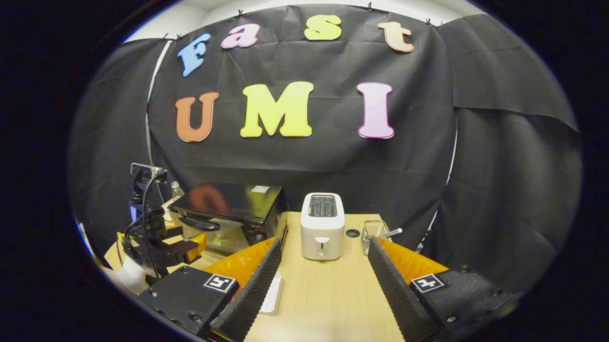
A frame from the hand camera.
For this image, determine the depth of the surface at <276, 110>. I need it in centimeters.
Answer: 70.3
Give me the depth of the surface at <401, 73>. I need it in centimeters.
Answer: 58.3
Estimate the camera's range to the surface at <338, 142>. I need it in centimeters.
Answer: 69.7
